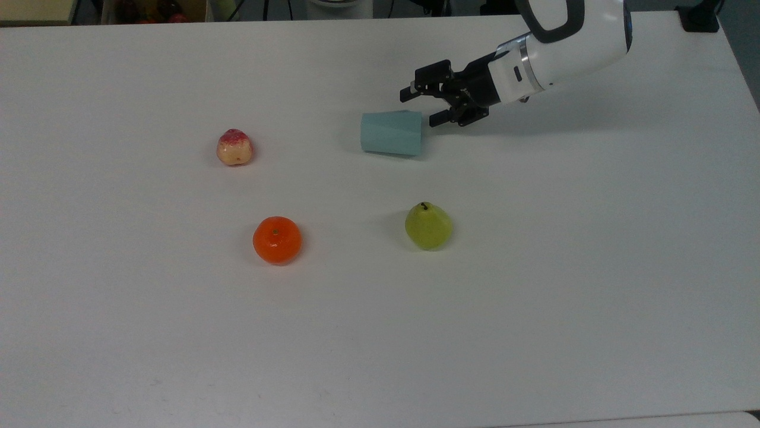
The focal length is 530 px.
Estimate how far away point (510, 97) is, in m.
0.745
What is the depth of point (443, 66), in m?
0.812
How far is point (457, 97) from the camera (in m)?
0.846
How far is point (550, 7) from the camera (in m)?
0.698
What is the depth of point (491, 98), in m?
0.820
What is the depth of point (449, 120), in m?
0.923
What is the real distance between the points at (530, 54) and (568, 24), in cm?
6.6
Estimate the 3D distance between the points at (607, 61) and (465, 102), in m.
0.220
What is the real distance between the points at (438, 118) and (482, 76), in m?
0.147
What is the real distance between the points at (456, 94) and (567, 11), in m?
0.208
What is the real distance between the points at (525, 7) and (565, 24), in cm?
5.8
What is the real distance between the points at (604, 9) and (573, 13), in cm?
4.1
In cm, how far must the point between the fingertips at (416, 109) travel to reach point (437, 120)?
4.6
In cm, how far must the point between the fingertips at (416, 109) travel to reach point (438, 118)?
4.7
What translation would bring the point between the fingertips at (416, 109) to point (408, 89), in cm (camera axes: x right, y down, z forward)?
-1.7, -2.3, -5.2
